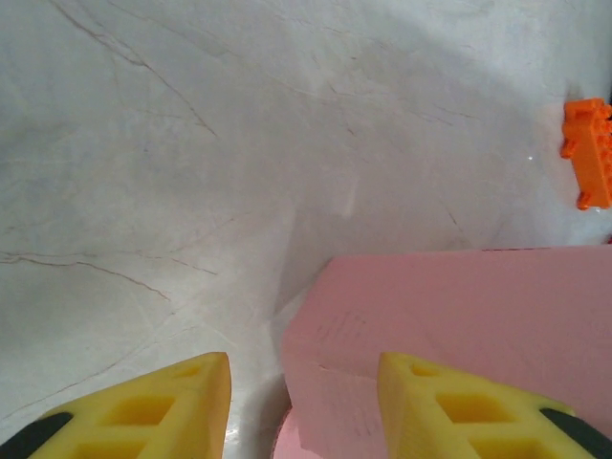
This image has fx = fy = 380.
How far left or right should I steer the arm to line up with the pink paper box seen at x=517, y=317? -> 5.6 centimeters right.
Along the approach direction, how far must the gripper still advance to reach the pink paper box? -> 1.0 centimeters.
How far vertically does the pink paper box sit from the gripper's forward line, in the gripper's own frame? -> 0.9 centimeters up.
